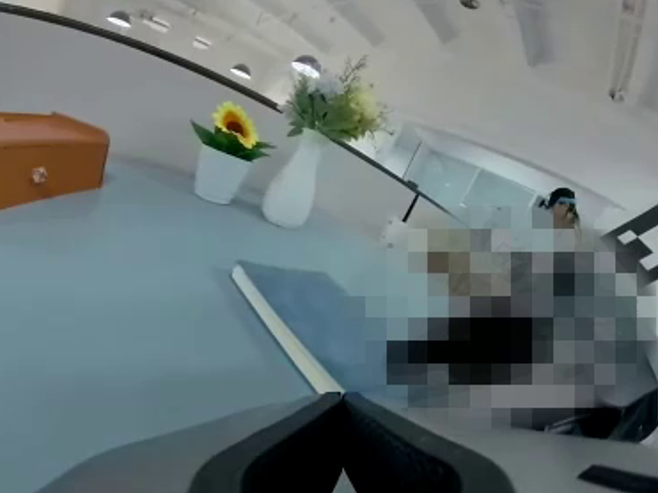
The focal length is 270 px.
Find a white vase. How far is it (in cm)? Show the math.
Position in the image: (220, 174)
Edges: (197, 169), (241, 185)
Apparent size = sqrt((241 - 197)**2 + (185 - 169)**2) = 47 px
True size ~ 8.7 cm
Distance = focal length * true size / apparent size = 270 * 8.7 / 47 = 50.0 cm
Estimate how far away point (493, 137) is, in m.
3.156
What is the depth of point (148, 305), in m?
0.182
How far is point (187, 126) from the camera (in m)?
0.543
